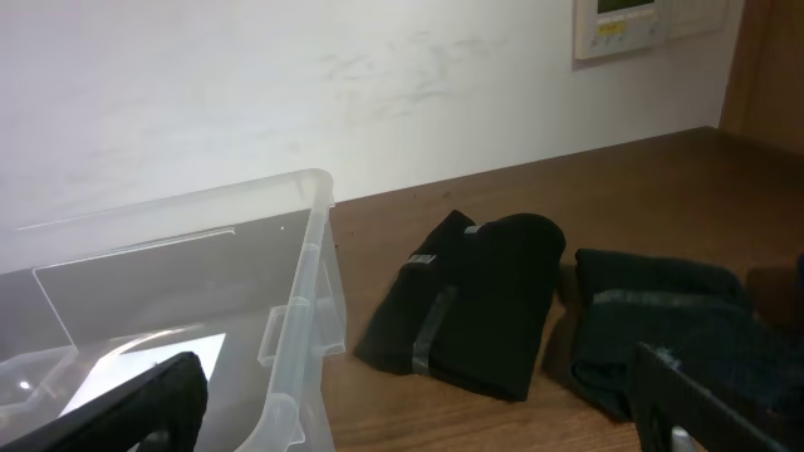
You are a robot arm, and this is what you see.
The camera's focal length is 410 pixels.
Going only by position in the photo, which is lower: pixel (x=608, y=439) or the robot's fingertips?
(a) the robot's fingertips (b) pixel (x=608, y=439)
(b)
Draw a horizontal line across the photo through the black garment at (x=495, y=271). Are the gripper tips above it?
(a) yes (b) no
(b)
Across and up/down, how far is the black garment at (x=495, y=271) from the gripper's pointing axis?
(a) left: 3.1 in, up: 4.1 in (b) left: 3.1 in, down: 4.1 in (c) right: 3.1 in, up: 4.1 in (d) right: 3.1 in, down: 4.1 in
(d)
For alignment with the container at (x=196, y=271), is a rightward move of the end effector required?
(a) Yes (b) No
(b)
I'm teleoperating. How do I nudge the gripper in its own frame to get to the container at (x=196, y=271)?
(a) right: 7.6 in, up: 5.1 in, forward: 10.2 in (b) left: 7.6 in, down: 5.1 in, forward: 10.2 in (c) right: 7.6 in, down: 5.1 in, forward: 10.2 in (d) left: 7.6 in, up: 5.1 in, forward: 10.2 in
(b)
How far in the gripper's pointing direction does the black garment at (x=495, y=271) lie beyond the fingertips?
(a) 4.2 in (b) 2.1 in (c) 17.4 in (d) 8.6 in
(d)
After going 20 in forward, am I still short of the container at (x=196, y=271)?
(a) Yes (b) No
(b)
